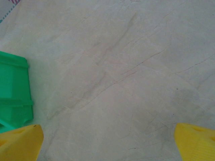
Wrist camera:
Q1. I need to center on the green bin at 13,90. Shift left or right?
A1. Left

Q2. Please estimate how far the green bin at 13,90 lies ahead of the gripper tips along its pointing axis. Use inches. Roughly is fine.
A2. 6 in

